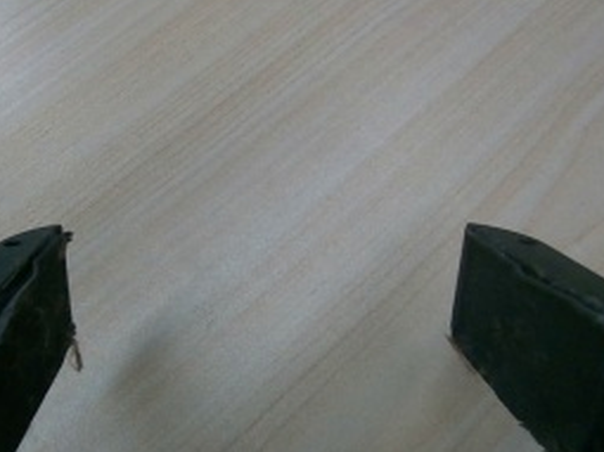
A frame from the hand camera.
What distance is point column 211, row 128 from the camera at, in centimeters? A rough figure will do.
~14 cm

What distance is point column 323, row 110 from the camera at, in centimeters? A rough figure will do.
~15 cm

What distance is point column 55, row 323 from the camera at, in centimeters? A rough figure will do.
~8 cm

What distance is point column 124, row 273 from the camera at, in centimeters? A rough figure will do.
~13 cm

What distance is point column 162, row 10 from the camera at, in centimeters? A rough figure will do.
~16 cm

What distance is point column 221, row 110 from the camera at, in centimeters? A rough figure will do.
~15 cm

